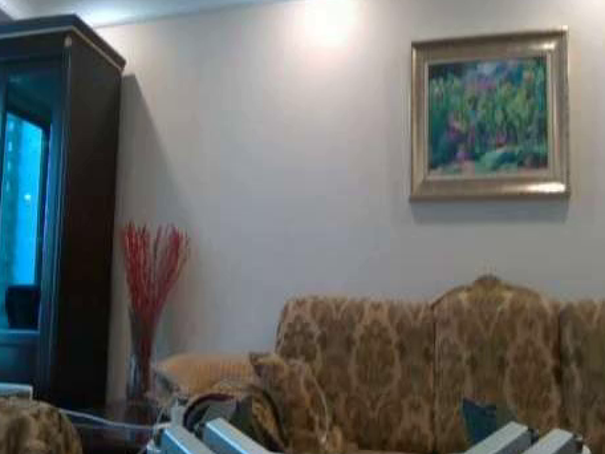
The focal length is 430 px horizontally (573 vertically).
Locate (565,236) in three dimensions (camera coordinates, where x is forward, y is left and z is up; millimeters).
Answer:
(2078, -1323, -36)

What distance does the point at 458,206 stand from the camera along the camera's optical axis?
2245 millimetres

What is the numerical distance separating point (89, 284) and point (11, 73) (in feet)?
3.292

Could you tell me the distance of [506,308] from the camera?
1.869 metres

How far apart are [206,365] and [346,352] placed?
65.7 cm

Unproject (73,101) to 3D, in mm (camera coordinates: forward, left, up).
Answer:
(2491, 1253, 512)

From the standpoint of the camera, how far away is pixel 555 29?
2.195 metres

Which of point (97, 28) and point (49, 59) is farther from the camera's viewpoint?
point (97, 28)

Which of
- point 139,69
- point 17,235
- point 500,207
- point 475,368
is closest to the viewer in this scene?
point 475,368

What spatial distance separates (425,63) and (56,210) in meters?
2.071

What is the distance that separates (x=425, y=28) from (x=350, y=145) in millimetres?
640

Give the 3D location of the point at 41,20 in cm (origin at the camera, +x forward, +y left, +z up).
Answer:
(253.7, 143.6, 85.1)

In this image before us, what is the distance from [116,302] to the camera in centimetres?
272.3

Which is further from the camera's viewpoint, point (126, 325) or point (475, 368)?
point (126, 325)

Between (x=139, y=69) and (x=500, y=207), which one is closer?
(x=500, y=207)

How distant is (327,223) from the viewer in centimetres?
241.7

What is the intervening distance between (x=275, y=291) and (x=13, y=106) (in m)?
1.704

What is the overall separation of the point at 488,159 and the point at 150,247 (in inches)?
77.16

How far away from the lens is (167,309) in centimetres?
259.4

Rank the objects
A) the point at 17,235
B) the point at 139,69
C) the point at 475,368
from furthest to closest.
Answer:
the point at 139,69 → the point at 17,235 → the point at 475,368

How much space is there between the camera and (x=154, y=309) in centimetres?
246.8

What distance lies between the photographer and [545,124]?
2.165 metres

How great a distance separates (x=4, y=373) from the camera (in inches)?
92.37
